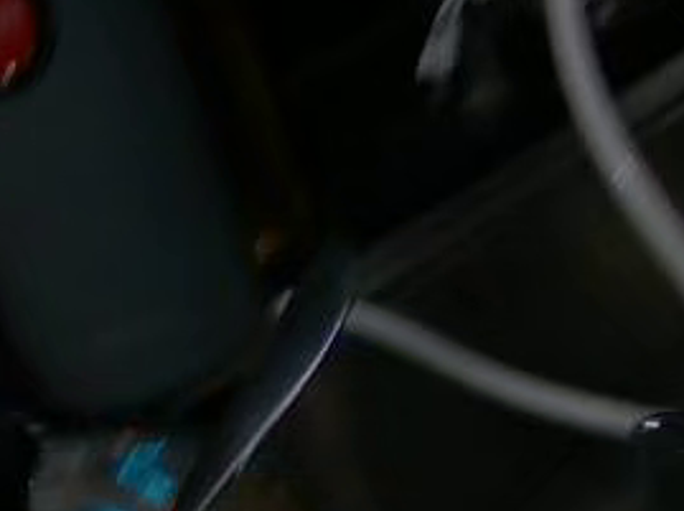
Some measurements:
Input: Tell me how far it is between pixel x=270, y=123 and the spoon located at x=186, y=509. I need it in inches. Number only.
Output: 13.7
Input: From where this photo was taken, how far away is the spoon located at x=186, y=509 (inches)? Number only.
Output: 6.9
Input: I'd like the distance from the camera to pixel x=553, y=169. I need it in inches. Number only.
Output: 22.1
